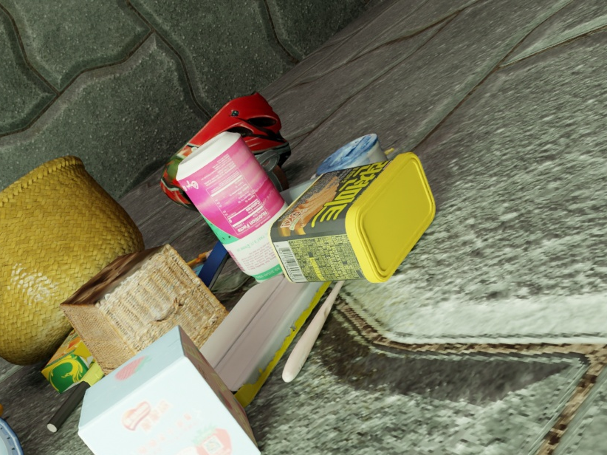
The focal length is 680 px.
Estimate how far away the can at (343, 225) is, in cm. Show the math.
Edge pixels: (277, 218), (433, 218)
Physical size: about 14.6 cm
Size in the image = 433 - 277 = 156 px
Depth = focal length * physical size / size in the image = 680 * 14.6 / 156 = 63.6 cm
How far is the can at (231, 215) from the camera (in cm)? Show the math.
Edge pixels: (193, 151), (281, 274)
Physical size: about 17.6 cm
Size in the image = sqrt((281 - 193)^2 + (274 - 151)^2) = 151 px
Depth = focal length * physical size / size in the image = 680 * 17.6 / 151 = 79.3 cm
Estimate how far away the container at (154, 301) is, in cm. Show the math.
Edge pixels: (93, 357), (196, 274)
Physical size: about 15.3 cm
Size in the image = sqrt((196 - 93)^2 + (357 - 274)^2) = 132 px
Depth = focal length * physical size / size in the image = 680 * 15.3 / 132 = 78.8 cm
